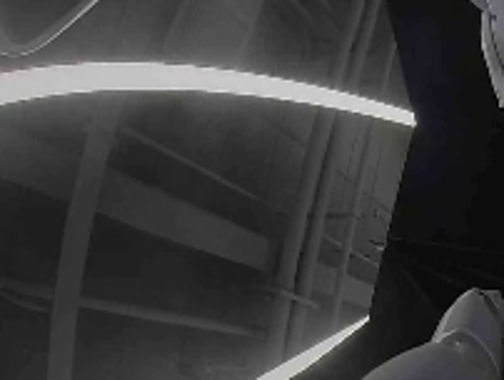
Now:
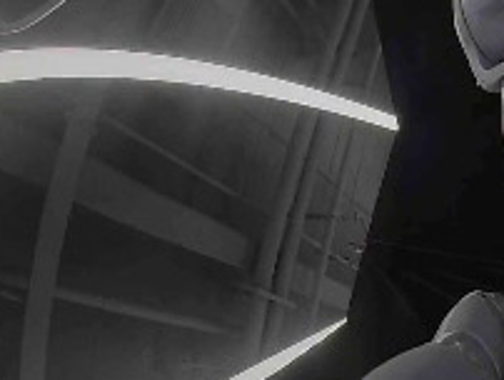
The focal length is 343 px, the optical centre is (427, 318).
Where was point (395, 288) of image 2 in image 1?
[418, 285]
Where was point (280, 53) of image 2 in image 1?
[295, 55]
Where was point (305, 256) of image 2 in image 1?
[327, 255]
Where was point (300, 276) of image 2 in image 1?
[322, 275]
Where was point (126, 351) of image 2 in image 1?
[151, 356]
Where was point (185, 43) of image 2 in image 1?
[200, 51]
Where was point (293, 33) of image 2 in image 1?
[307, 35]
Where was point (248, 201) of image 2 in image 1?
[268, 203]
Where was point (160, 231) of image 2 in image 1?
[182, 237]
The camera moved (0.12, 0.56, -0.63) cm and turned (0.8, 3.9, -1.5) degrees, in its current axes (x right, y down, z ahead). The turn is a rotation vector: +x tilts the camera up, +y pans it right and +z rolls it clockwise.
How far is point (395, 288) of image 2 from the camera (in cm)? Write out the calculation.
Match in image 1: (418, 285)
Lens distortion: too large to triangulate
Depth by eye ≈ 129.8 cm
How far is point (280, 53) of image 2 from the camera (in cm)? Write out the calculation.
Match in image 1: (295, 55)
Lens distortion: too large to triangulate
Depth by eye ≈ 204.4 cm
